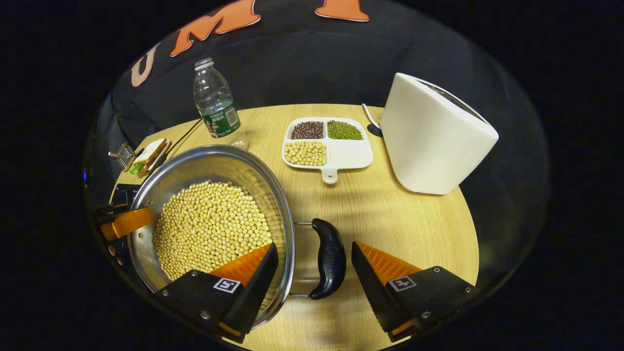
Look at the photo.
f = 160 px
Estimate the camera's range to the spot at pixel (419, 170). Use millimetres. Approximately 169 mm.
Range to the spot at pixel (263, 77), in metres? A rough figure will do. Approximately 0.36 m.
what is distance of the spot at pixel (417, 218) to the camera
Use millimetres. Approximately 182 mm.
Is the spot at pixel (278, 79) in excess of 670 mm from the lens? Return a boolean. False
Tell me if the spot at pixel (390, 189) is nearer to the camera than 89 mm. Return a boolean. False
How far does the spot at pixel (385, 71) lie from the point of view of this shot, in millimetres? Approximately 335 mm.
